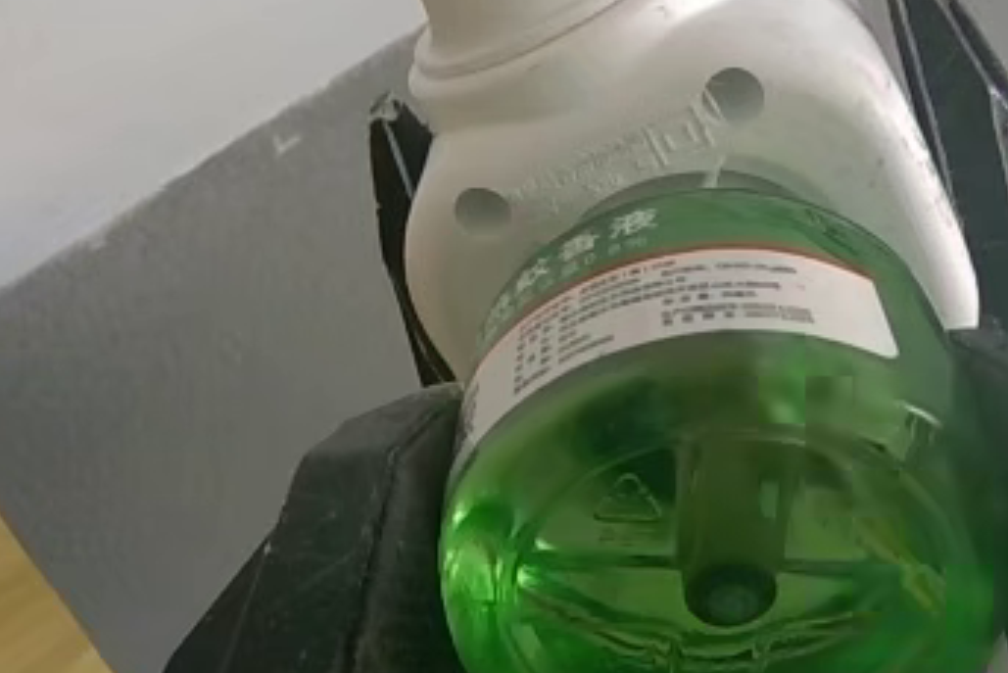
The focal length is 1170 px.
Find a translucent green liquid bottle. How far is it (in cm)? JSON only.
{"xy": [712, 571], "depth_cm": 8.5}
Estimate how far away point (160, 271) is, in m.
0.681
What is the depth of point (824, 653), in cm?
8.9
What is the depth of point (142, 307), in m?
0.687
